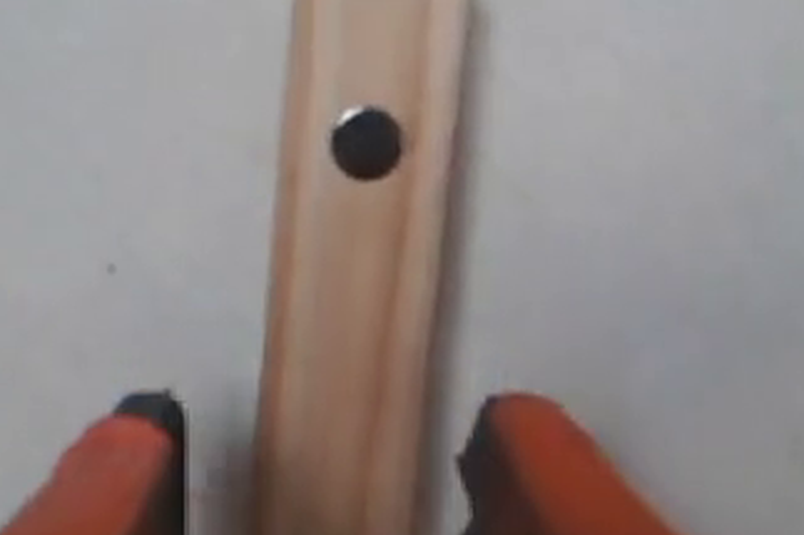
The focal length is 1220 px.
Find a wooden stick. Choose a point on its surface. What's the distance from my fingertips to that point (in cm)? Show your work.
Where the fingertips would meet: pixel (337, 480), depth ≈ 12.0 cm
Wooden stick: pixel (377, 36), depth ≈ 11.7 cm
Forward = object depth - fingertip depth = 11.7 - 12.0 = -0.3 cm
Right of the fingertips ≈ 0.4 cm
Down from the fingertips ≈ -4.3 cm
Straight-line distance = sqrt(forward^2 + right^2 + down^2) = sqrt((-0.3)^2 + 0.4^2 + (-4.3)^2) = 4.3 cm
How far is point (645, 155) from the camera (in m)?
0.127
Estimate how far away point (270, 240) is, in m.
0.127
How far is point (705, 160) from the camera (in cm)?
12.7
